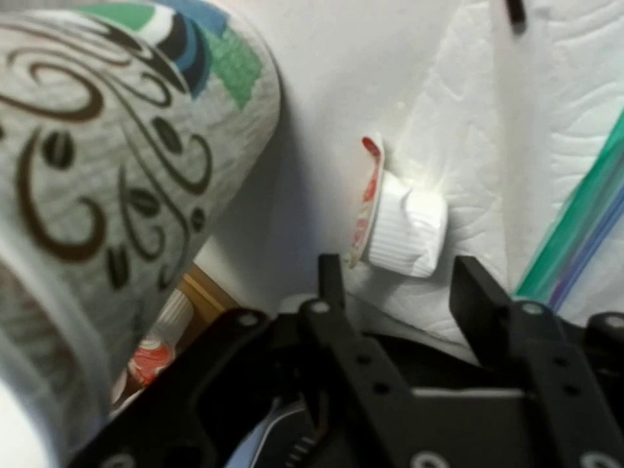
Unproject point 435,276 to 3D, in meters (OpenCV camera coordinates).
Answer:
(0.048, 0.017, 0.186)

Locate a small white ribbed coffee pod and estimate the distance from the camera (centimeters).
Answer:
(409, 225), 15.2 centimeters

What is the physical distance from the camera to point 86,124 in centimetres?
7.5

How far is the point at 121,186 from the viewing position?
76 millimetres

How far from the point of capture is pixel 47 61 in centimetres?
7.7

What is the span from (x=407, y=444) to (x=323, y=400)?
0.036 meters

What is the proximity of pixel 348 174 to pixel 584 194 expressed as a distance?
0.249 ft

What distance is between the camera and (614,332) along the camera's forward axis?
0.377 ft

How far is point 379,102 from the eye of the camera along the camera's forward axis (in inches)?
6.06

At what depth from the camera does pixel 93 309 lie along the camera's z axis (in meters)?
0.067

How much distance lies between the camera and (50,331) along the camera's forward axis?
2.37 inches

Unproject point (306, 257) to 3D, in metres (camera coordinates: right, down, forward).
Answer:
(-0.002, 0.010, 0.205)

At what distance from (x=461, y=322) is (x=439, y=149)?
5.7cm

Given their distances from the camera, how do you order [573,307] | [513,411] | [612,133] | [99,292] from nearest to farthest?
[99,292] < [513,411] < [612,133] < [573,307]

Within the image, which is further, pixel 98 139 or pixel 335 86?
pixel 335 86

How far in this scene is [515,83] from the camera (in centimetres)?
13.7

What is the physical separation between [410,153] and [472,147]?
0.065 ft
